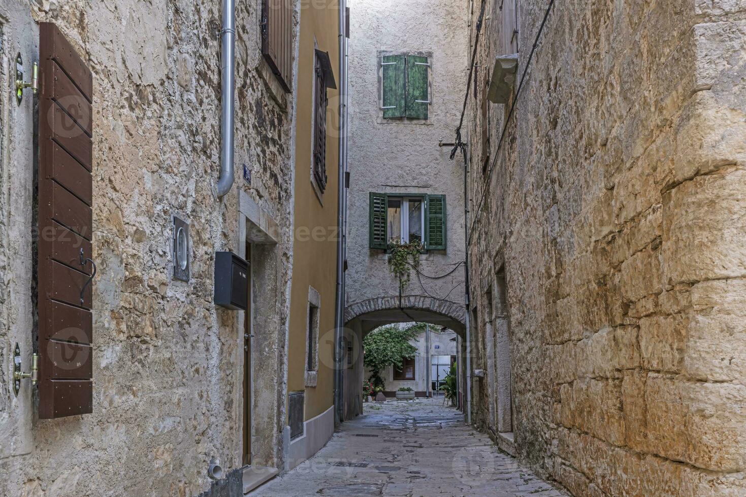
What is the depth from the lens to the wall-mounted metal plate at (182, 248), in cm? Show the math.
Opposite edges: (181, 219), (181, 280)
Real size across the view ≈ 31.7 cm
Size in the image = 280 − 219 = 61 px
Focal length ≈ 730 px
Depth = focal length × real size / size in the image = 730 × 31.7 / 61 = 379.4 cm
